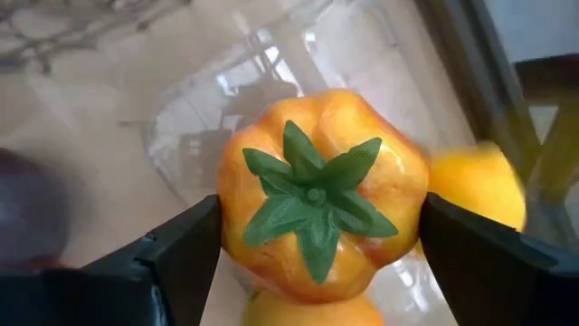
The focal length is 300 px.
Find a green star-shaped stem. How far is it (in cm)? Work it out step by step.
Location: (322, 210)
Opposite edges: (320, 154), (320, 283)
Apparent size = 283 - 154 = 129 px
True size: about 4.0 cm
Depth = focal length * true size / apparent size = 300 * 4.0 / 129 = 9.3 cm
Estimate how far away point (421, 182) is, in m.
0.093
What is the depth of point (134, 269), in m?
0.058
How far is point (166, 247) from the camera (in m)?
0.067
